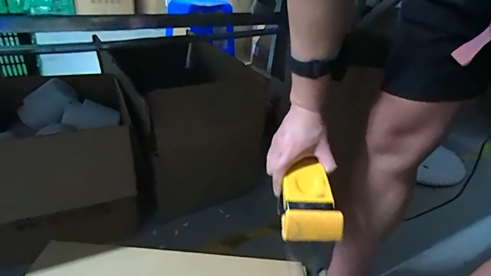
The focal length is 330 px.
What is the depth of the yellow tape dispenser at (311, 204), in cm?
45.9
